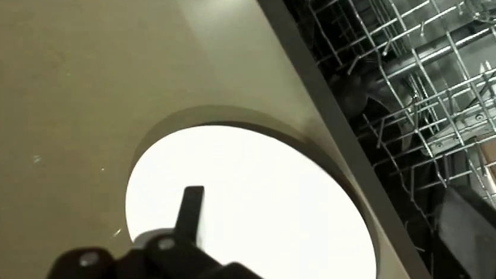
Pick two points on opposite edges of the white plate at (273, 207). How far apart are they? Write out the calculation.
Physical size ~ 18.7 cm
Opposite edges: (135, 164), (374, 251)
Apparent size = sqrt((374 - 135)**2 + (251 - 164)**2) = 254 px
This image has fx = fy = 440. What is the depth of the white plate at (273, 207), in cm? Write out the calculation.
Depth = focal length * physical size / apparent size = 440 * 18.7 / 254 = 32.4 cm
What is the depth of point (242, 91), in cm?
29.2
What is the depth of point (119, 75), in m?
0.327
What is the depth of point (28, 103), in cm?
37.8
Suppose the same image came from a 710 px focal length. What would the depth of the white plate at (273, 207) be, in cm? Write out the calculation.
Depth = focal length * physical size / apparent size = 710 * 18.7 / 254 = 52.3 cm
